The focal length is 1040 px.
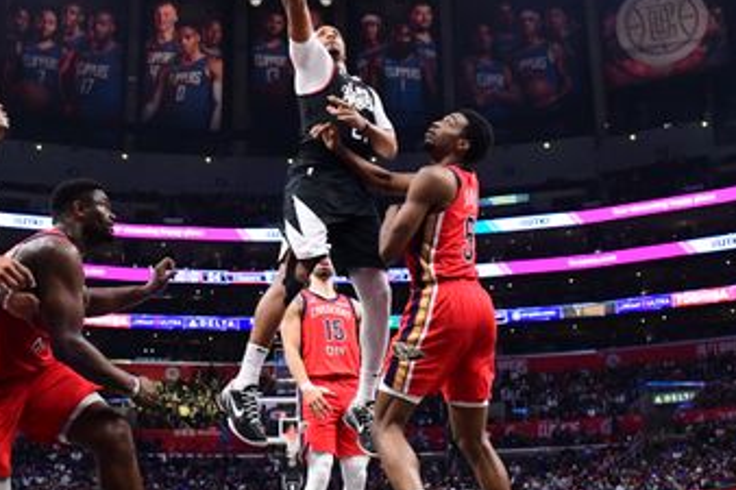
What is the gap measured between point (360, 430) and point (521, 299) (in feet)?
131

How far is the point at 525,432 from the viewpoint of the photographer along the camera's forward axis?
3940 cm

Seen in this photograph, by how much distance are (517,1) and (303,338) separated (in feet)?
127

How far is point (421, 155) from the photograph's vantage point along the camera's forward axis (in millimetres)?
47090

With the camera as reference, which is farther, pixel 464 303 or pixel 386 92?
pixel 386 92

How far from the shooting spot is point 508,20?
146 feet

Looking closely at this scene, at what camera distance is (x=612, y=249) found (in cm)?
4351

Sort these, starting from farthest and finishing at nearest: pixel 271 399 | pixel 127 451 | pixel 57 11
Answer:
pixel 57 11
pixel 271 399
pixel 127 451

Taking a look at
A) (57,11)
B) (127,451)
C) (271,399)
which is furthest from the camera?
(57,11)

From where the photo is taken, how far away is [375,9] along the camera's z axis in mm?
43520

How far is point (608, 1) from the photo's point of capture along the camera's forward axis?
4440cm

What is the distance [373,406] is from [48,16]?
3967 cm

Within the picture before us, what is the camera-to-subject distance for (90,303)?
18.2 ft

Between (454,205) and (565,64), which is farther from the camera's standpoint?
(565,64)

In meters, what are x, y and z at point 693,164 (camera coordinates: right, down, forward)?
(13.24, -3.34, 43.49)

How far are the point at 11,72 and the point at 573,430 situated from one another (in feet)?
85.7

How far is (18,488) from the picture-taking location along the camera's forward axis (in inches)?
1222

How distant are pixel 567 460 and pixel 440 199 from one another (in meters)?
34.4

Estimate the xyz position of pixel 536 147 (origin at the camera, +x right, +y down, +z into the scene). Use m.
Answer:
(7.38, -4.36, 46.39)

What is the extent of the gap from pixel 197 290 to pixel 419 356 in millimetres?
39129

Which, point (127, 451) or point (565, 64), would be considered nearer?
point (127, 451)

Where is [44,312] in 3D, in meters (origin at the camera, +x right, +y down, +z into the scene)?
(-1.45, 0.30, 4.61)

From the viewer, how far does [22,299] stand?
3865 mm
